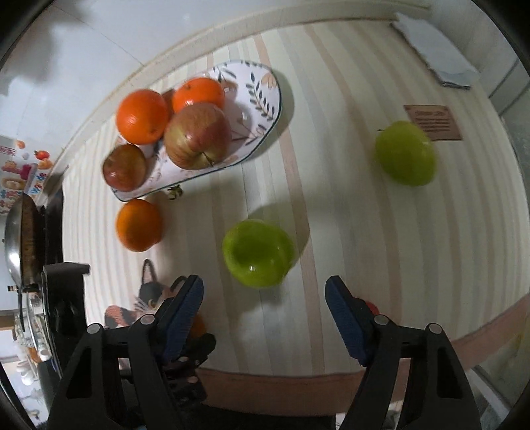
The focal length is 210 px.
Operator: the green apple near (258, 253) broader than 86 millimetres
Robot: No.
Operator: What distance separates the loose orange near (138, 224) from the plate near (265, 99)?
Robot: 19.4 centimetres.
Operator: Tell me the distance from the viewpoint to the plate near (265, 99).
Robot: 19.1 centimetres.
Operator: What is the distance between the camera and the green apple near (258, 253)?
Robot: 14.7 centimetres.
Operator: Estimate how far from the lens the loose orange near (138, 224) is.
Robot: 19.6 centimetres.
